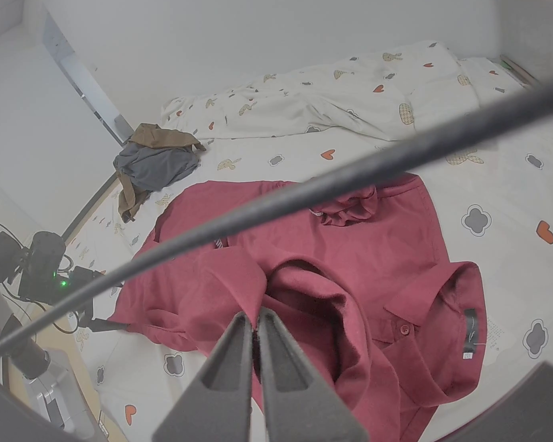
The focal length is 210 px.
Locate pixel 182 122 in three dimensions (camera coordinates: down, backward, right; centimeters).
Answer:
(-59.1, -108.2, -56.4)

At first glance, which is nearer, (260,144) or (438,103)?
(438,103)

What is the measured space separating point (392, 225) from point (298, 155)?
0.314m

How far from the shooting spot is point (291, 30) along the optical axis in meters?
0.737

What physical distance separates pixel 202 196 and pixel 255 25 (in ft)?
3.035

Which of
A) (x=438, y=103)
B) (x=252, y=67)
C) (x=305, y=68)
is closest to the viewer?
(x=438, y=103)

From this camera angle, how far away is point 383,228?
30.0 cm

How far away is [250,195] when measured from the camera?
0.467 m

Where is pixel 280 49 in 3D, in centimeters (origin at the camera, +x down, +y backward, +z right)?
(-84.2, -82.6, 3.7)

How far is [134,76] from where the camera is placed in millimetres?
1226

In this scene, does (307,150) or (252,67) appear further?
(252,67)

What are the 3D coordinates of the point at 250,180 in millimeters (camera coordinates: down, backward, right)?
(-105, -534, -67)

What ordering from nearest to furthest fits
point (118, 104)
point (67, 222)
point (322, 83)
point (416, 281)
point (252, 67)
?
1. point (416, 281)
2. point (322, 83)
3. point (252, 67)
4. point (118, 104)
5. point (67, 222)

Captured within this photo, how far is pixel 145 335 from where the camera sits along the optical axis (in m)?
0.311

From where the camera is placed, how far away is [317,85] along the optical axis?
0.691 m

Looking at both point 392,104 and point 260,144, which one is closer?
point 392,104

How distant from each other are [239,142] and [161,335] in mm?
650

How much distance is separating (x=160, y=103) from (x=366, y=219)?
178.6cm

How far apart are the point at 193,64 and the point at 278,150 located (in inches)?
41.21

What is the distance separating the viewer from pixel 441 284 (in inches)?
7.72

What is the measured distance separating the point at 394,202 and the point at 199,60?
1.347 meters

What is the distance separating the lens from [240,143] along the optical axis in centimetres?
71.3

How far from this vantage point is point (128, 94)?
139.5 centimetres
